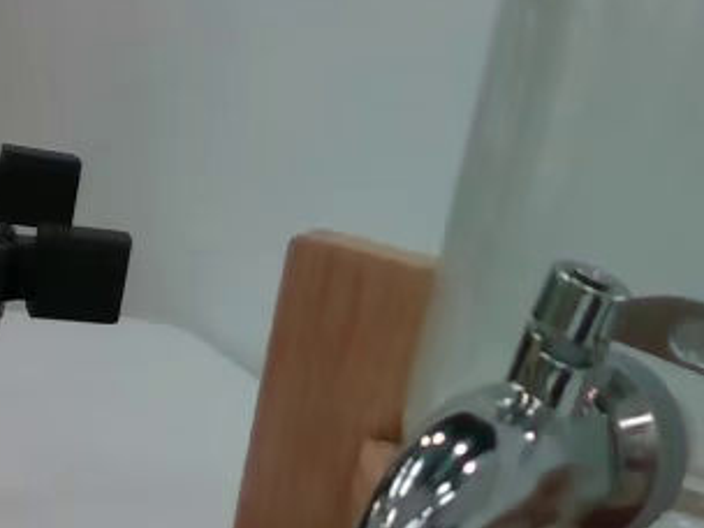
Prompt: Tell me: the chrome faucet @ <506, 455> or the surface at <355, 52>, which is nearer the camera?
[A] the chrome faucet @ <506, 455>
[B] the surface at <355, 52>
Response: [A] the chrome faucet @ <506, 455>

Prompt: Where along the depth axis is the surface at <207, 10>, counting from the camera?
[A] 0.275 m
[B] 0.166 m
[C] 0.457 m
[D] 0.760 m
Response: [D] 0.760 m

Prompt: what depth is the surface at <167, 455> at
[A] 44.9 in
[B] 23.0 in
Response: [B] 23.0 in

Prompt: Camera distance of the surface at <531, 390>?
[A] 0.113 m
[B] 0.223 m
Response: [B] 0.223 m

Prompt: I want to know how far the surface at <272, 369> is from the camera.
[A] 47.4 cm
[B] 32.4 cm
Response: [B] 32.4 cm

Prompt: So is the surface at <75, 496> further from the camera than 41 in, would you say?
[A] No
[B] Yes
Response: [A] No

